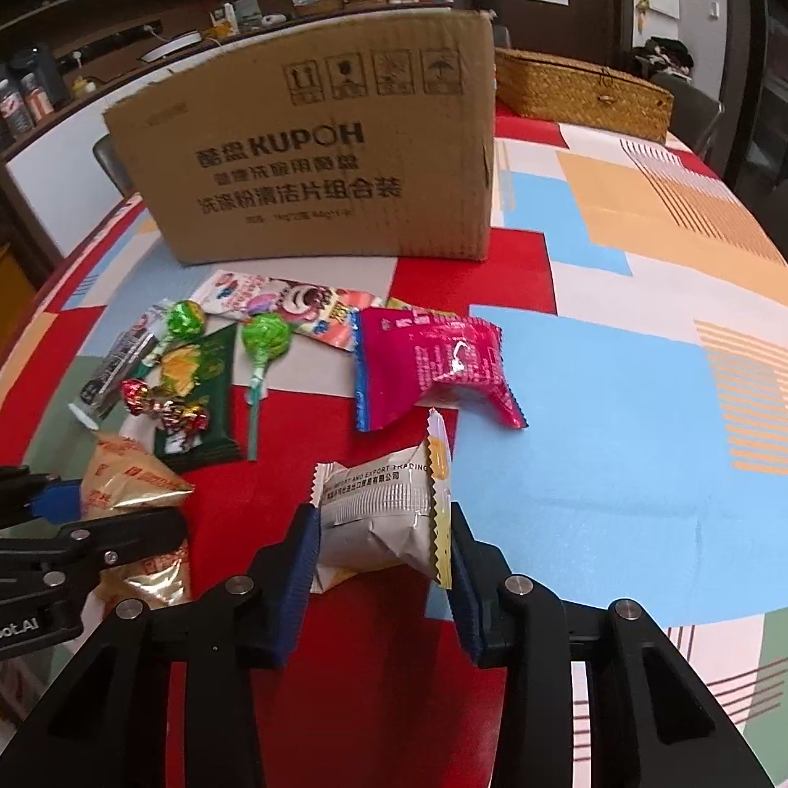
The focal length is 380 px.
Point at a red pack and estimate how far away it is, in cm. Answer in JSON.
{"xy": [411, 355], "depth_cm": 14.6}
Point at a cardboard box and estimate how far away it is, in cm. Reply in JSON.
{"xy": [342, 134], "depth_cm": 15.1}
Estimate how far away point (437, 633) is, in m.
0.120
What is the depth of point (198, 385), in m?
0.182
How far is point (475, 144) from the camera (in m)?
0.143
